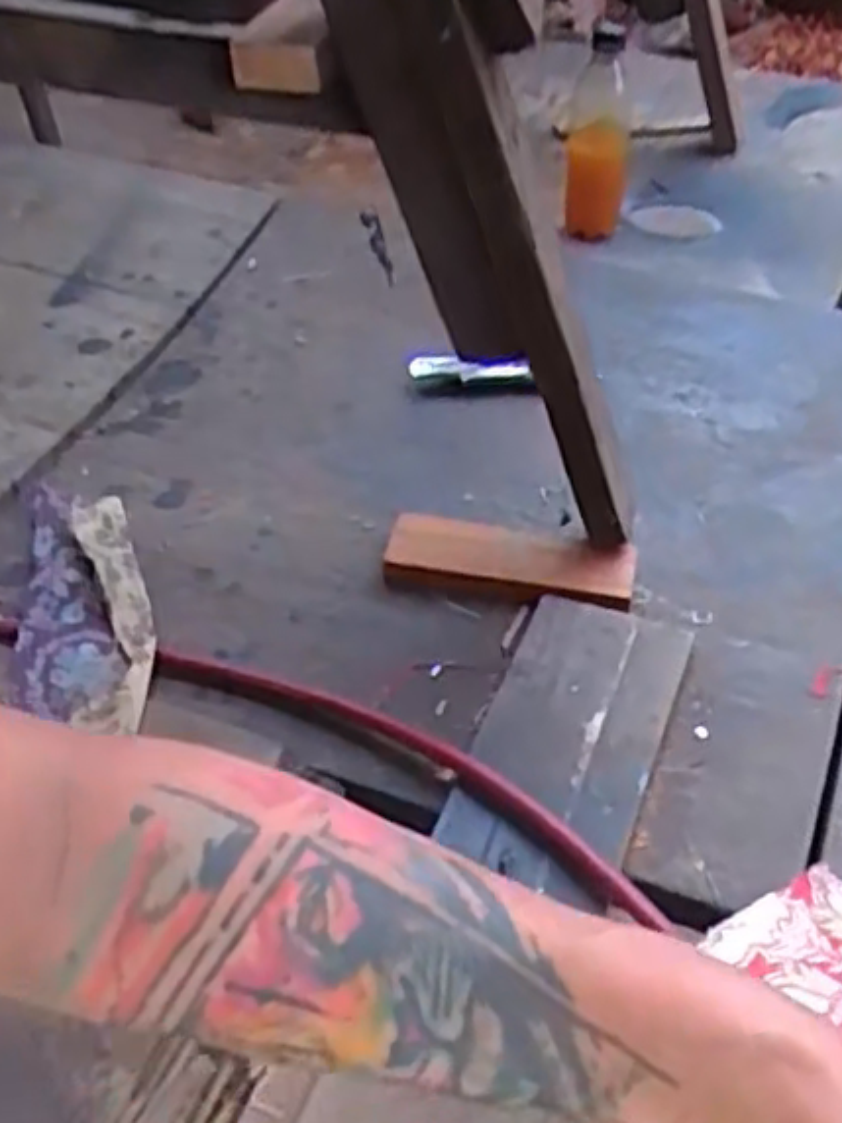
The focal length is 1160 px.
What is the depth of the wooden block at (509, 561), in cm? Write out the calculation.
Endpoints: (386, 544), (634, 580)
Actual span ≈ 17.5 cm
Apparent span = √((634 - 386)² + (580 - 544)²) = 251 px
Depth = focal length · actual span / apparent span = 1160 · 17.5 / 251 = 80.9 cm
